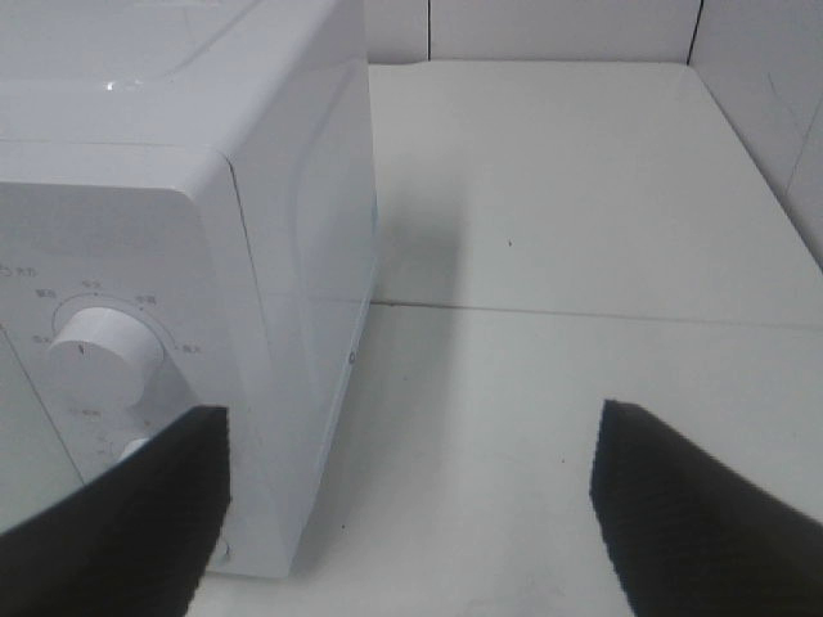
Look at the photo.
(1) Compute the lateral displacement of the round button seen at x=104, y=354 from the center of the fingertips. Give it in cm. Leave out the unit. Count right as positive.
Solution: -10.6
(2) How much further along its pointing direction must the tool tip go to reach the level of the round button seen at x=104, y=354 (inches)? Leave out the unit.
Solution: 4.2
